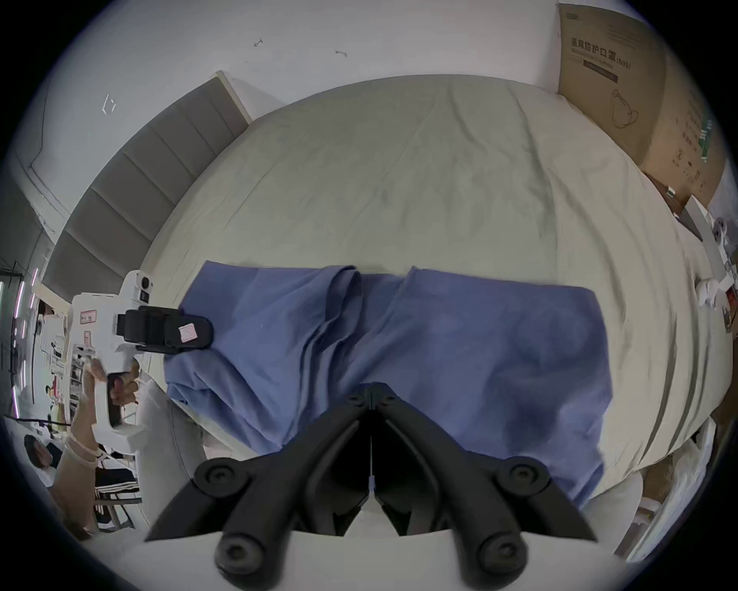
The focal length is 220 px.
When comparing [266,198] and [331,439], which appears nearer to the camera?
[331,439]

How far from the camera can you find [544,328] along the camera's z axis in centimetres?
14.2

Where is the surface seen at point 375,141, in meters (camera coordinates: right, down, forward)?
(0.011, -0.275, 0.326)

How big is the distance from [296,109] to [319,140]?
1.596 feet

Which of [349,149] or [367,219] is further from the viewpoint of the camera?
[349,149]

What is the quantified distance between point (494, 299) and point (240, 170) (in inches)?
24.25

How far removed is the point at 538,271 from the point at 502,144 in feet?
0.800

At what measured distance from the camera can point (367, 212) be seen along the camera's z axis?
9.78 inches

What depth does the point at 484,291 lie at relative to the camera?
17.2 centimetres

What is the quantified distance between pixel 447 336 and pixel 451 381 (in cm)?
3.5

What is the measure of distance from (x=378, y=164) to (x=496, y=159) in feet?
0.579

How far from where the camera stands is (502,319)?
158 millimetres

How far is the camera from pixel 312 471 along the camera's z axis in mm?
48

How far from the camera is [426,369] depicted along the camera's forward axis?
0.512 ft

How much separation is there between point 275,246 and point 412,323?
203 mm

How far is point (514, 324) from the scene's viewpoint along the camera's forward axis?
0.152m

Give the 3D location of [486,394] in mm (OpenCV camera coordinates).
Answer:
(87, 73, 136)

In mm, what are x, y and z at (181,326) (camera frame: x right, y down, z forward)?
(-208, 34, 183)

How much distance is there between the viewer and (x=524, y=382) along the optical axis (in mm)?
131

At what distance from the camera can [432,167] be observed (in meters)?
0.259

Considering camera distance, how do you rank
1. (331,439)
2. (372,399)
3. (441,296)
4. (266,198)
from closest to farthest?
1. (331,439)
2. (372,399)
3. (441,296)
4. (266,198)

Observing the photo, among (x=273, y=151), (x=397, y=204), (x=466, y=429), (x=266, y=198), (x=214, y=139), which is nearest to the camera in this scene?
(x=466, y=429)

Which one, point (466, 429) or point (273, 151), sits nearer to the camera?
point (466, 429)
